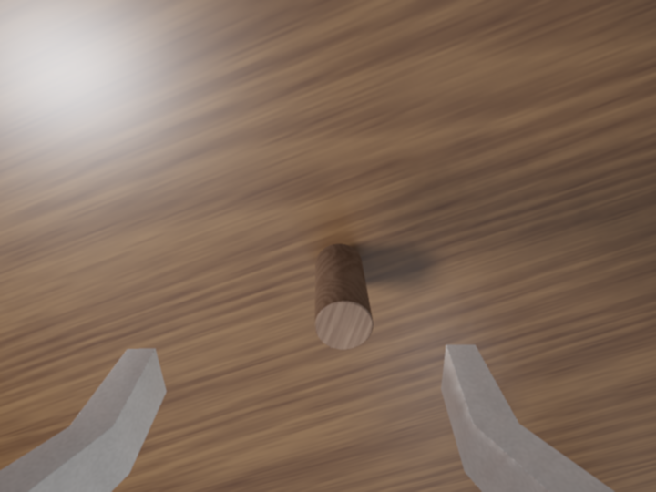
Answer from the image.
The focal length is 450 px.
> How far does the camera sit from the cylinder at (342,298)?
Roughly 17.8 centimeters.
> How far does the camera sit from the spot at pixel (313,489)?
Roughly 30.4 centimeters.
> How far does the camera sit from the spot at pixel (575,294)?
Roughly 24.0 centimeters.
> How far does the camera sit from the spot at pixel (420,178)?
Roughly 21.0 centimeters.
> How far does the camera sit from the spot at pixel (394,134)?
Roughly 20.1 centimeters.
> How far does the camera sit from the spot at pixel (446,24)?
Roughly 18.2 centimeters.
